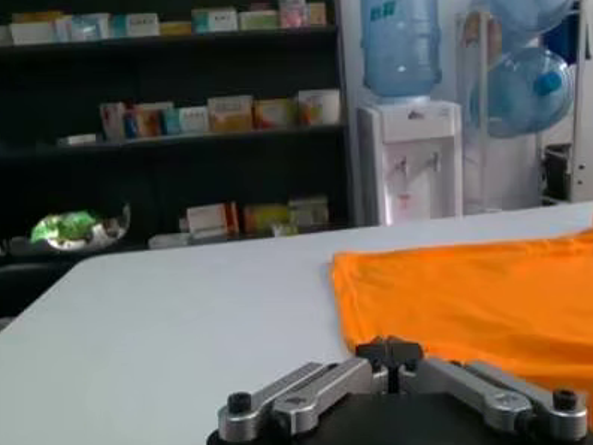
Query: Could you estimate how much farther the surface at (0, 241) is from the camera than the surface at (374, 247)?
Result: 1.24 metres.
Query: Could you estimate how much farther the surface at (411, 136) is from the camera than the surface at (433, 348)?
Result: 1.17 metres.
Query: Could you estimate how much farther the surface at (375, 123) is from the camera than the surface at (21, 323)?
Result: 1.01 metres.
